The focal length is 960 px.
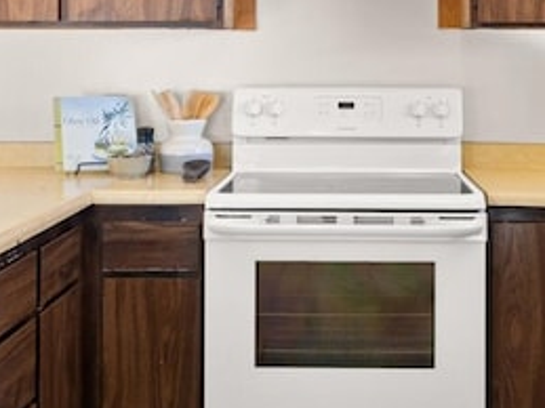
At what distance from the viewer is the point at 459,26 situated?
3.03 m

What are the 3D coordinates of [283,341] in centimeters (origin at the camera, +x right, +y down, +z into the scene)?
(3, 36, 255)

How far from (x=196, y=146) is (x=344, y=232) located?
0.70 metres

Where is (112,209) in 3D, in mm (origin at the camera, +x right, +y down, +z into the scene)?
(-429, 11, 2622)

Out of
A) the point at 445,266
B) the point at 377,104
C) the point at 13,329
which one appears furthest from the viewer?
the point at 377,104

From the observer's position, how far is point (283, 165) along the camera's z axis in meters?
3.01

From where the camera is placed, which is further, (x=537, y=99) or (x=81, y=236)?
(x=537, y=99)

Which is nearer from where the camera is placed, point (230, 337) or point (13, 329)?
point (13, 329)

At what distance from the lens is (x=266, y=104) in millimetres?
2998

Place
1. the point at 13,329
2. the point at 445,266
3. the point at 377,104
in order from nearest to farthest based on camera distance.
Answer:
the point at 13,329 → the point at 445,266 → the point at 377,104

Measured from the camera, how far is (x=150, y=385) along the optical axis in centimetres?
265

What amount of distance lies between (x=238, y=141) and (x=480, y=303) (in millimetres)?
951

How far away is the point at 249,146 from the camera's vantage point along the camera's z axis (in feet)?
9.92

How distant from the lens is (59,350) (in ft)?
7.93

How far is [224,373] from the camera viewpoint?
2.57m

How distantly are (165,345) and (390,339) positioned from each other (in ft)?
1.98

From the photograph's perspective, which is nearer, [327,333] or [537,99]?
[327,333]

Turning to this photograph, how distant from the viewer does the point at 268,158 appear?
3.02 m

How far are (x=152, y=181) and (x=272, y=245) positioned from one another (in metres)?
0.49

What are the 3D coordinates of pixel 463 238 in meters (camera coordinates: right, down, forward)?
(0.50, 0.09, 2.48)

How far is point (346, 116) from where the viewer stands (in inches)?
118

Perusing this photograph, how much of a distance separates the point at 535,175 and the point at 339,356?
0.89 meters

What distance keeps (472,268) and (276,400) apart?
62cm
